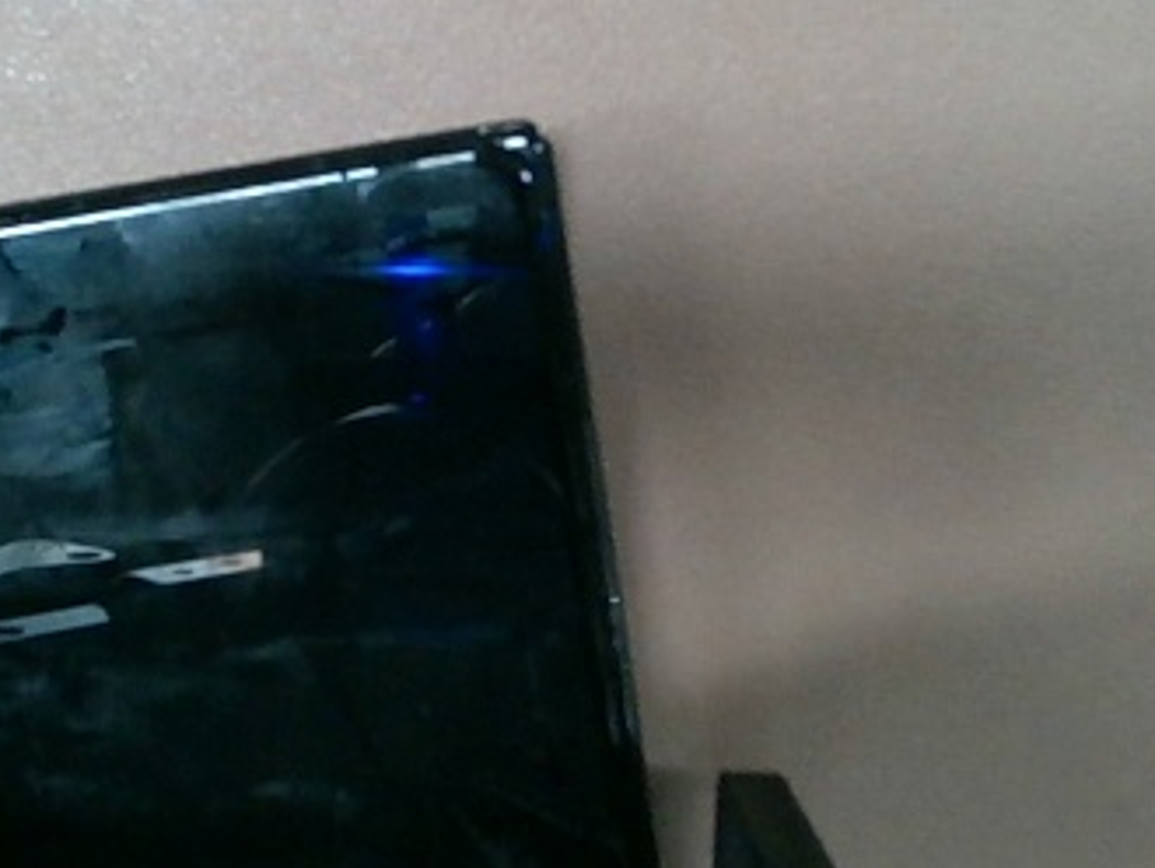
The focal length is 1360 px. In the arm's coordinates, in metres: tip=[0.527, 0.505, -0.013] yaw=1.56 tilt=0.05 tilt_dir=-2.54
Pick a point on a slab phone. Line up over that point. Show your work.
Slab phone: at (257, 624)
Going straight down, the gripper lands at: (336, 806)
Error right in the picture ~ -0.005 m
Error up in the picture ~ 0.030 m
Picture right, in the arm's axes = (cos(yaw), sin(yaw)) = (cos(1.56), sin(1.56)) = (0.011, 1.000)
Picture up, in the arm's axes = (-sin(yaw), cos(yaw)) = (-1.000, 0.011)
Move = error right * picture right + error up * picture up = -0.005 * (0.011, 1.000) + 0.030 * (-1.000, 0.011) = (-0.030, -0.005) m
Goal = tip + move = (0.527, 0.505) + (-0.030, -0.005) = (0.497, 0.500) m
Length of the move = sqrt((-0.030)**2 + (-0.005)**2) = 0.030 m
Lined up already (within 0.02 m)? 0.030 >= 0.02, so no
